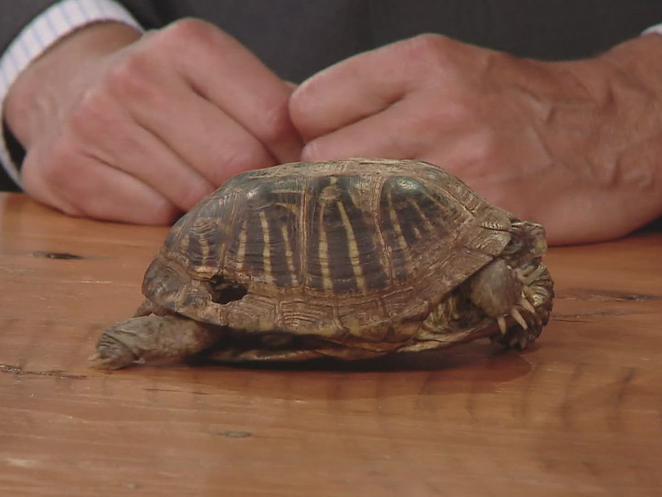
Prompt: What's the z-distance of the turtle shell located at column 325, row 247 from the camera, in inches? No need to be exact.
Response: 18 inches

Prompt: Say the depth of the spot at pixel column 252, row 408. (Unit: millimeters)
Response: 424 millimeters

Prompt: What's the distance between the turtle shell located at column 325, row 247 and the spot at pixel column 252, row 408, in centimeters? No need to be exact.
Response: 6 centimeters

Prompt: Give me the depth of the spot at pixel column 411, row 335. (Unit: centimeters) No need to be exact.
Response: 45 centimeters

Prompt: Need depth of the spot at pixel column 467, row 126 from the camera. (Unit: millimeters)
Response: 604 millimeters

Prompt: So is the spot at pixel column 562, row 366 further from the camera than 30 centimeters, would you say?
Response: yes

